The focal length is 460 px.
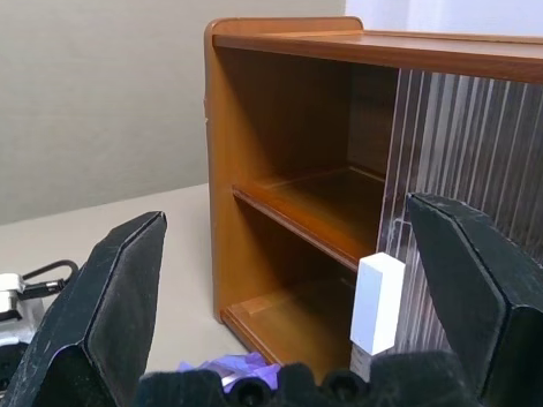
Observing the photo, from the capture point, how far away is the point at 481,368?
77 mm

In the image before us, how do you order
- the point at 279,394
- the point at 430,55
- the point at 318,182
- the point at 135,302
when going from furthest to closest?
the point at 318,182 → the point at 430,55 → the point at 135,302 → the point at 279,394

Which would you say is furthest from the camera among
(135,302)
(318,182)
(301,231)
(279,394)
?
(318,182)

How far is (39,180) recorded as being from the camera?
2.516ft

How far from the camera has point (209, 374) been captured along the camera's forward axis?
0.06 metres

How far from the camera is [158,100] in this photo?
828 mm

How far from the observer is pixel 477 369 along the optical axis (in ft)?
0.26

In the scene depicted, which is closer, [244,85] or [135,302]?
[135,302]

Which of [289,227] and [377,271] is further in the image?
[289,227]

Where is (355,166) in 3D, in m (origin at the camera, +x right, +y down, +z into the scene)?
(0.092, -0.041, 0.510)

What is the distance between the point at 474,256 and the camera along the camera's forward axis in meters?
0.08

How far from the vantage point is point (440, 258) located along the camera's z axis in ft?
0.31

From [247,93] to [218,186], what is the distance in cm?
9.0

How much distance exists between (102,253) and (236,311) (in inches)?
15.46

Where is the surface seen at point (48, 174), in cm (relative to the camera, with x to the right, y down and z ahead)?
(-39.7, -5.1, 77.2)

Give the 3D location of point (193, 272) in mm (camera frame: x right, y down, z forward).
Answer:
(-100, 88, 574)

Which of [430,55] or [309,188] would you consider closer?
[430,55]

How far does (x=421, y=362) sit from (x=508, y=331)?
17mm

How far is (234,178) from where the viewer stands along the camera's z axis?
0.43 metres

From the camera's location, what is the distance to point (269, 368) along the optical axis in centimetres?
38.1

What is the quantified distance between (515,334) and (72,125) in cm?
80.8

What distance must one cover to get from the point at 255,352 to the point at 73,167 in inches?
22.08
